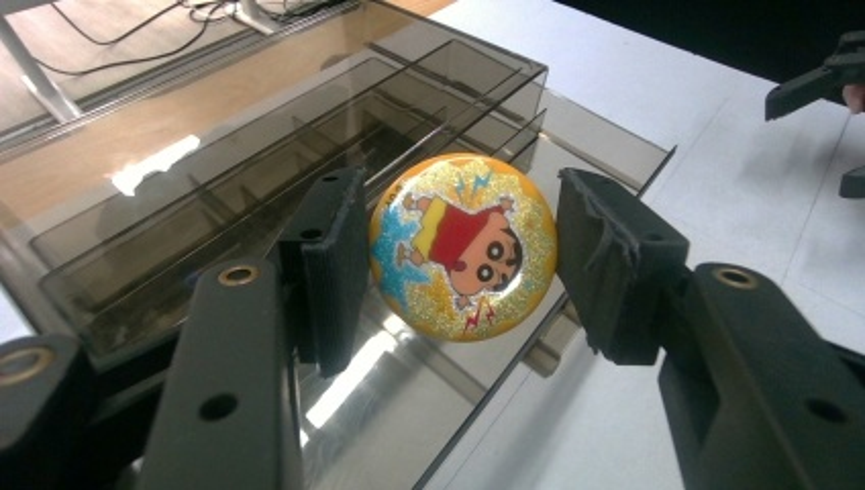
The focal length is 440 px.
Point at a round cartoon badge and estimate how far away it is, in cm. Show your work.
Location: (464, 241)
Opposite edges: (463, 154), (463, 339)
Apparent size = 339 − 154 = 185 px
Real size ≈ 4.1 cm
Distance = focal length × real size ÷ apparent size = 440 × 4.1 ÷ 185 = 9.8 cm
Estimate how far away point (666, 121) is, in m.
0.386
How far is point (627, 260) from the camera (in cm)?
7.9
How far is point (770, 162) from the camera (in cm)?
35.9
